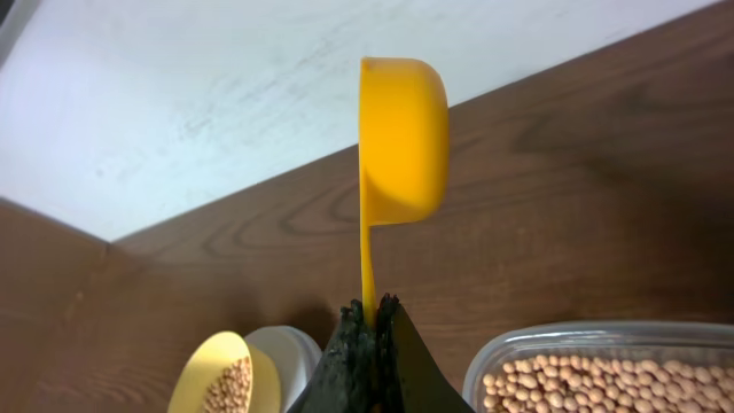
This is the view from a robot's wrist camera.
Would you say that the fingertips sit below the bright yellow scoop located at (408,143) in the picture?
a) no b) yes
b)
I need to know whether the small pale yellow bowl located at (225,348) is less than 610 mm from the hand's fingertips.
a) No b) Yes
b)
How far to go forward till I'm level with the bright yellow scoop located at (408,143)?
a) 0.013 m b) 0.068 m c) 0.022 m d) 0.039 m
d)
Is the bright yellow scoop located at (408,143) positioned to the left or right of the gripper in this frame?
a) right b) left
a)
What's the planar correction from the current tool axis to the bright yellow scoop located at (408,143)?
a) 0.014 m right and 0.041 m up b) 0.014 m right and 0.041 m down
a)
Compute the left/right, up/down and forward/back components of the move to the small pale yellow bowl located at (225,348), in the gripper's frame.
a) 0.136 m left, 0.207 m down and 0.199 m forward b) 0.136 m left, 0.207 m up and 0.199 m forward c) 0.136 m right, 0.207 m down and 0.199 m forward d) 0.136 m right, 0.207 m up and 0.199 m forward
a)
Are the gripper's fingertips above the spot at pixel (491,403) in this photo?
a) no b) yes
b)
